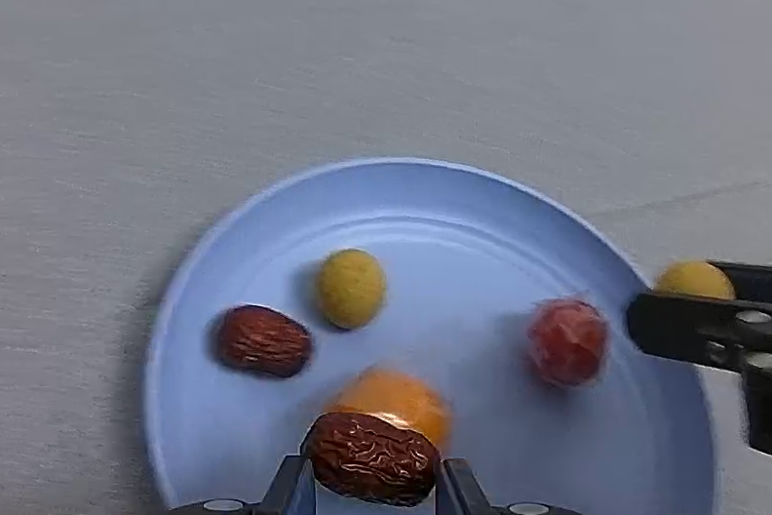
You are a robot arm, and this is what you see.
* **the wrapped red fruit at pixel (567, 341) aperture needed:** 3.1 cm
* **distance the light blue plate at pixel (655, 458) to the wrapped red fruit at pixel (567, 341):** 5.9 cm
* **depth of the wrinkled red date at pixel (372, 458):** 15.5 cm
